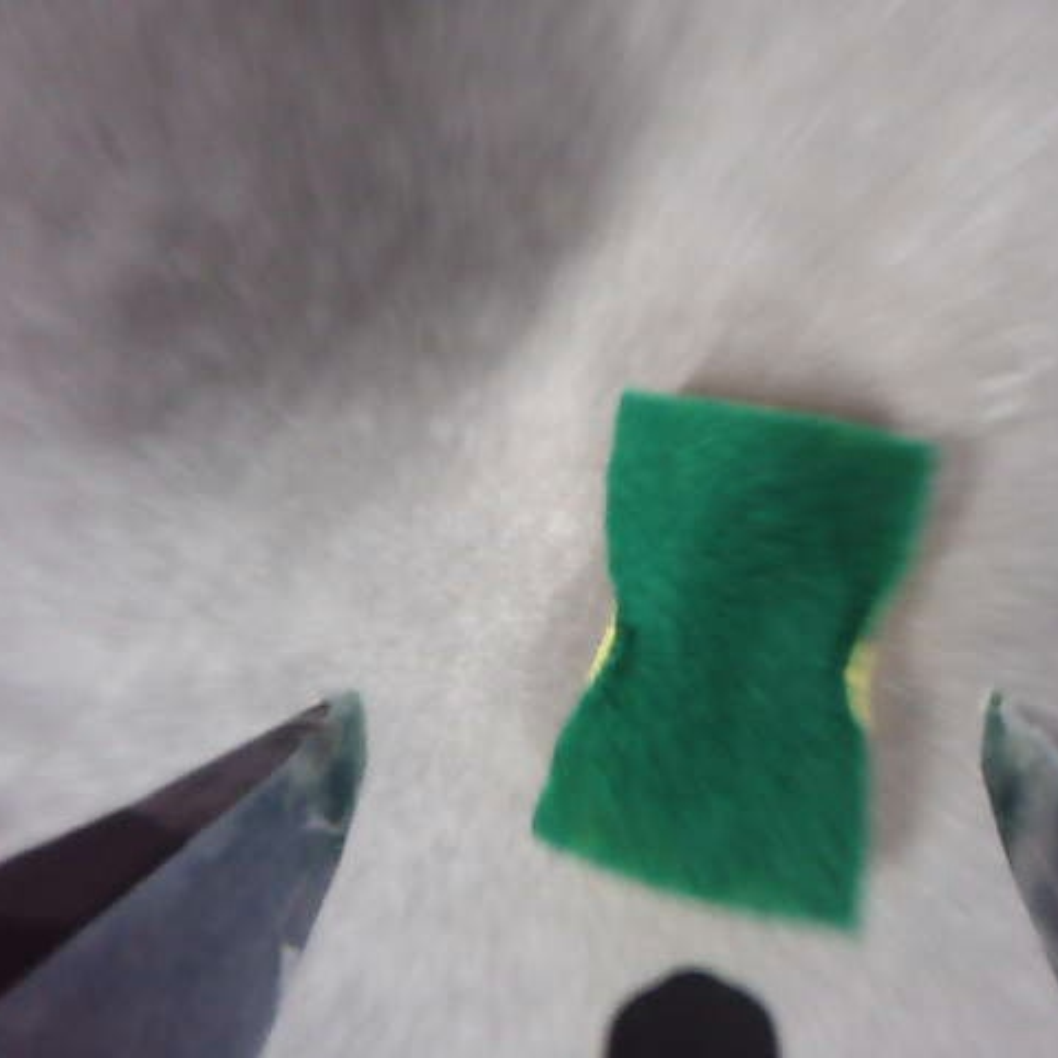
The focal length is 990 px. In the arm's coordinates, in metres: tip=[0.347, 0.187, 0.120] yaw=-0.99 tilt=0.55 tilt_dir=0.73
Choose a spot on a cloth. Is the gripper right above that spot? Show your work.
Cloth: pixel (737, 649)
Where the gripper would land: (703, 710)
Offset right in the picture ≈ 0.007 m
Offset up in the picture ≈ 0.012 m
Picture right, in the arm's axes = (cos(yaw), sin(yaw)) = (cos(-0.99), sin(-0.99)) = (0.549, -0.836)
Picture up, in the arm's axes = (-sin(yaw), cos(yaw)) = (0.836, 0.549)
Move = offset right * picture right + offset up * picture up = 0.007 * (0.549, -0.836) + 0.012 * (0.836, 0.549) = (0.014, 0.001) m
New position = tip + move = (0.347, 0.187) + (0.014, 0.001) = (0.361, 0.188) m
Distance to move = sqrt(0.014^2 + 0.001^2) = 0.014 m
Lined up (within 0.02 m)? 0.014 < 0.02, so yes
